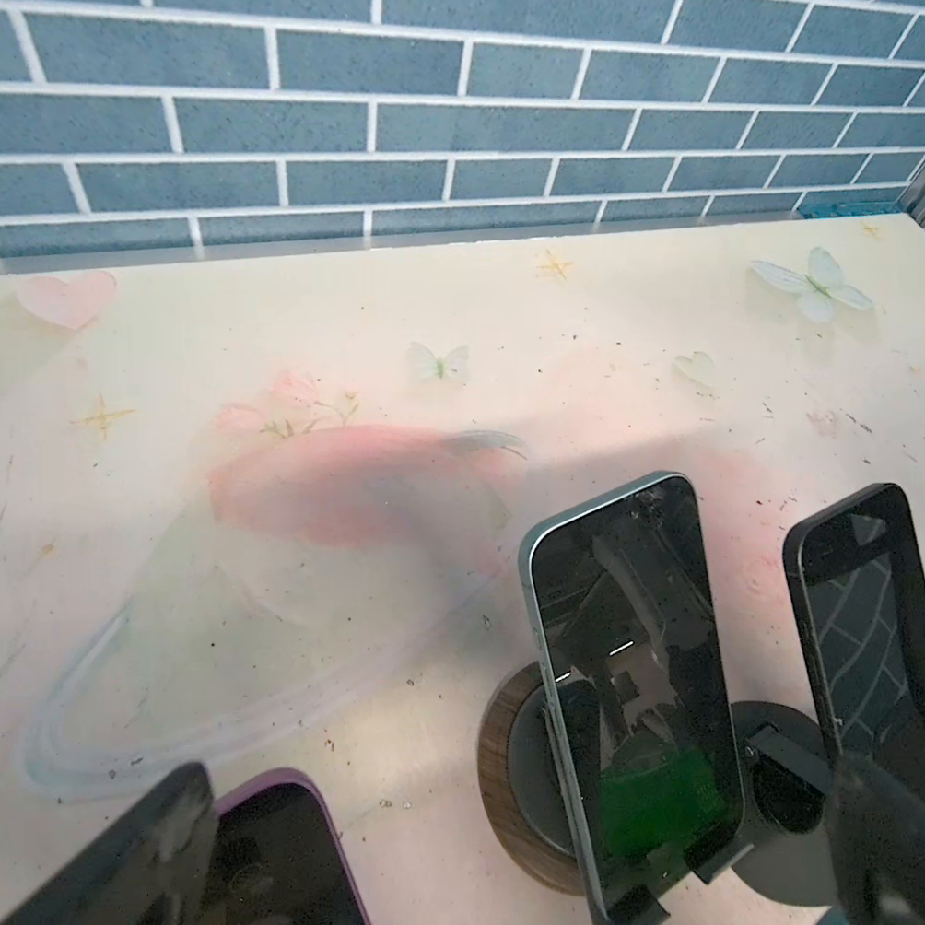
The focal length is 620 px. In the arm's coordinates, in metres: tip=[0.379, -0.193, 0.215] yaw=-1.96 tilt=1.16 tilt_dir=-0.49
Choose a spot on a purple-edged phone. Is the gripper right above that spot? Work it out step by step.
Purple-edged phone: pixel (277, 851)
Going straight down, the gripper lands at: (394, 906)
Offset right in the image ~ -0.038 m
Offset up in the image ~ 0.002 m
Image right, in the arm's axes = (cos(yaw), sin(yaw)) = (cos(-1.96), sin(-1.96)) = (-0.379, -0.925)
Image up, in the arm's axes = (-sin(yaw), cos(yaw)) = (0.925, -0.379)
Move = offset right * image right + offset up * image up = -0.038 * (-0.379, -0.925) + 0.002 * (0.925, -0.379) = (0.016, 0.034) m
Goal = tip + move = (0.379, -0.193) + (0.016, 0.034) = (0.395, -0.159) m
Length of the move = sqrt(0.016**2 + 0.034**2) = 0.038 m
Lined up (within 0.02 m)? 0.038 >= 0.02, so no
